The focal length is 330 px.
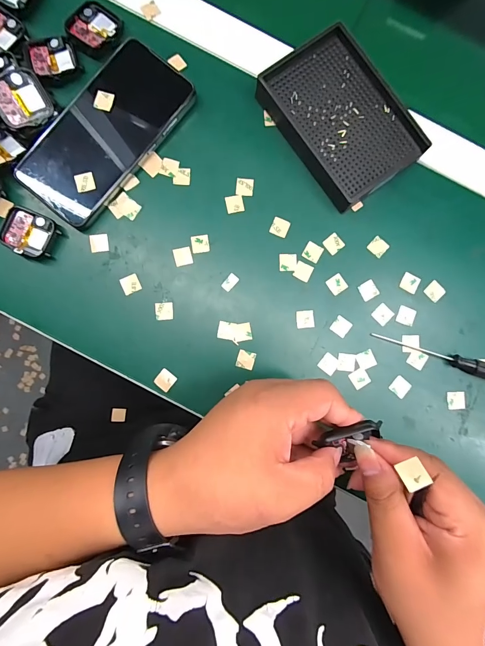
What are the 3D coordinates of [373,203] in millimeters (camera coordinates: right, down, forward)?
(120, -110, 306)

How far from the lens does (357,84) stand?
29.6 centimetres

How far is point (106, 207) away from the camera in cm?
29.6

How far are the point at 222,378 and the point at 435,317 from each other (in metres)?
0.20

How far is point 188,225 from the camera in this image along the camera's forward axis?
0.30 meters

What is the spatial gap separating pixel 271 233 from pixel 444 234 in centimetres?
15.8

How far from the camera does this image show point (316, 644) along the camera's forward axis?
0.19m

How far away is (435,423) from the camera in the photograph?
0.969 feet

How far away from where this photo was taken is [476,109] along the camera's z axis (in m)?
0.36

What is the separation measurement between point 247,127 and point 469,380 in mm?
308

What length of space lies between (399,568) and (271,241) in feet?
0.83

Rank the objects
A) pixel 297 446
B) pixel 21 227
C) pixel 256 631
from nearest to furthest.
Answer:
pixel 256 631 < pixel 297 446 < pixel 21 227

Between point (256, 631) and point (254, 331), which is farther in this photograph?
point (254, 331)

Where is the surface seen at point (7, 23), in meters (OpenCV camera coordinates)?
(-0.210, -0.267, 0.296)

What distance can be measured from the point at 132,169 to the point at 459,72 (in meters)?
0.36

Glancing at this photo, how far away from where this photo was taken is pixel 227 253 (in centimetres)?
30.1

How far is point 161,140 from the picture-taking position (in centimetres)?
29.5

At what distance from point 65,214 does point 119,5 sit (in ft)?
0.66

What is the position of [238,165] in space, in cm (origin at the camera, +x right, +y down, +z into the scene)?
(-0.4, -14.5, 30.5)

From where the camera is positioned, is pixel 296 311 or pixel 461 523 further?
pixel 296 311

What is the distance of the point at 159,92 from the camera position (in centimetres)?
29.1

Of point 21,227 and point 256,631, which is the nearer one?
point 256,631

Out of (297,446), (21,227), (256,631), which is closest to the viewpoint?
(256,631)
